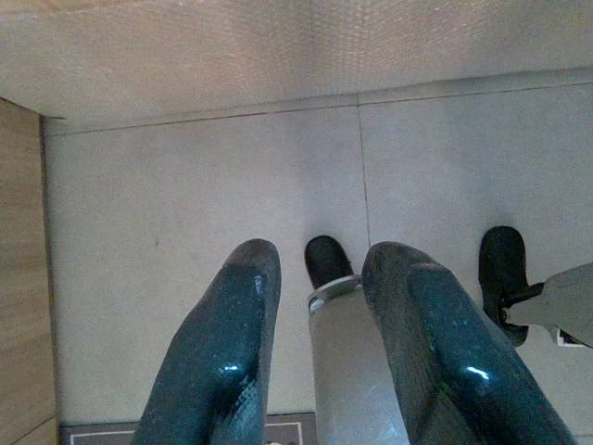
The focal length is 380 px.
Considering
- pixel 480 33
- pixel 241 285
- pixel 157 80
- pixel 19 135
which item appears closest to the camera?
pixel 241 285

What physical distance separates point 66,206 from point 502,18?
0.738 meters

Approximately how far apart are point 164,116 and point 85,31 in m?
0.262

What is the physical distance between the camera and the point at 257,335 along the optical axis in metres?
0.061

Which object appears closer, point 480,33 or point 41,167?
point 480,33

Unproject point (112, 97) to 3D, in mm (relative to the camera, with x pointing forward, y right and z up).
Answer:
(555, -280, 183)

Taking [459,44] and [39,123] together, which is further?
[39,123]

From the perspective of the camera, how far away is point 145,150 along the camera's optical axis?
0.677 metres

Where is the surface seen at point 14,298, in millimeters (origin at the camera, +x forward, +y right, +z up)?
(579, -445, -123)

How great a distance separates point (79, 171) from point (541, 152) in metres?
0.811

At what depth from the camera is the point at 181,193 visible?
26.41 inches

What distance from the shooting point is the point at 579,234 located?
0.613 metres

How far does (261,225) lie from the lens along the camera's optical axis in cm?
65.8

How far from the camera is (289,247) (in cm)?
65.4

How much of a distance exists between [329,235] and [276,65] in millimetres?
290

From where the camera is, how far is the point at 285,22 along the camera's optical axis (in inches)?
15.73

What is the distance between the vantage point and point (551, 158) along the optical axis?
0.617 m

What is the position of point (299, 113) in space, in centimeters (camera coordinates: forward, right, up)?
(65.3, 0.0, 18.6)

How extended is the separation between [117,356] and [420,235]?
587 millimetres

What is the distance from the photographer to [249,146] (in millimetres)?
661

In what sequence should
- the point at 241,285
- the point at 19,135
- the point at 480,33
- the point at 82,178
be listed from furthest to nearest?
1. the point at 82,178
2. the point at 19,135
3. the point at 480,33
4. the point at 241,285

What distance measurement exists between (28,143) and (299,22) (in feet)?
1.659

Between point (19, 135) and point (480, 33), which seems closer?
point (480, 33)
